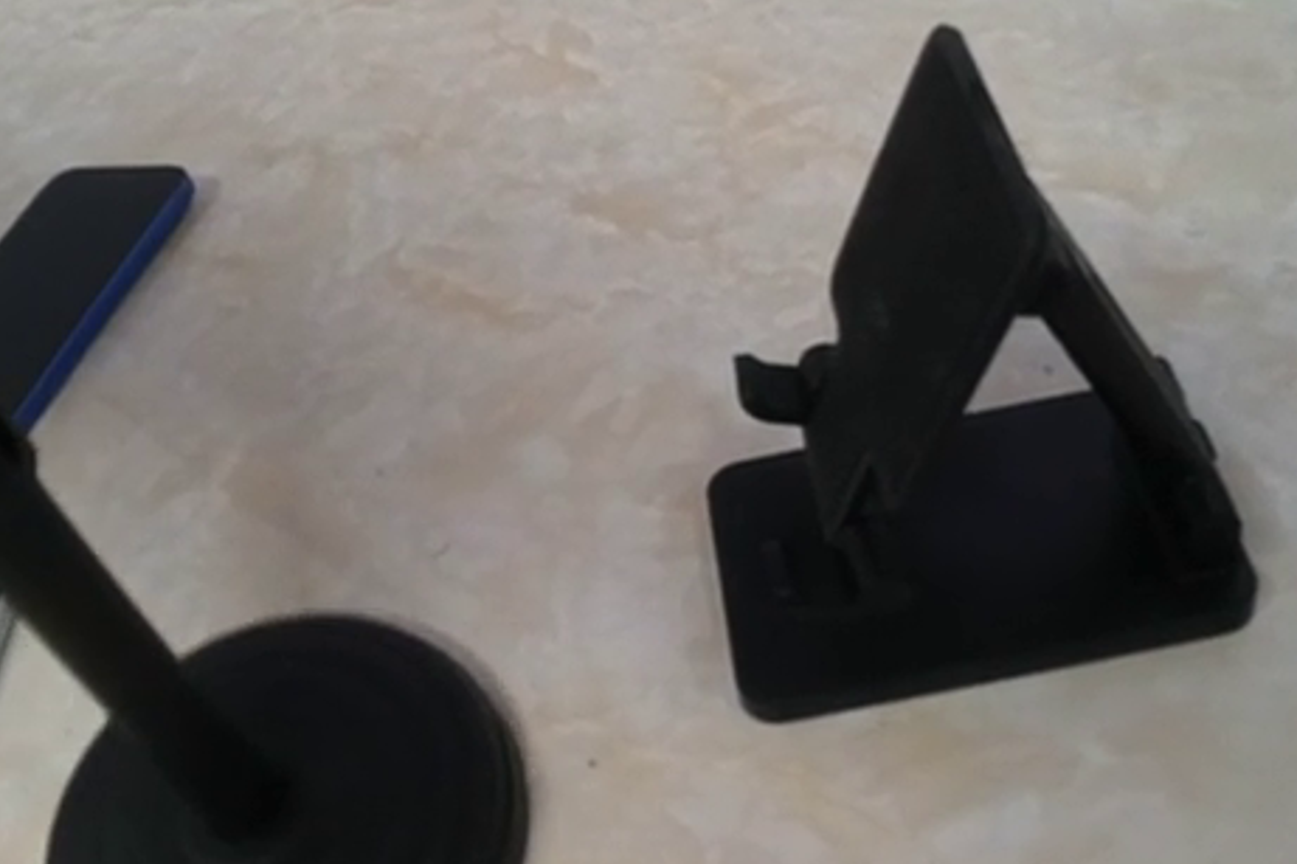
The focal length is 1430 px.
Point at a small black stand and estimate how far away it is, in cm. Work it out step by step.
Pixel: (935, 550)
Edge pixels: (895, 121), (1006, 676)
Size in pixels = sqrt((1006 - 895)**2 + (676 - 121)**2) = 566 px
Actual size ~ 11.7 cm
Depth = focal length * actual size / size in pixels = 1430 * 11.7 / 566 = 29.6 cm
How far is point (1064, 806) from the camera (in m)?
0.278
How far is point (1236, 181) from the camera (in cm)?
37.9
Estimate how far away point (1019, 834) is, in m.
0.276
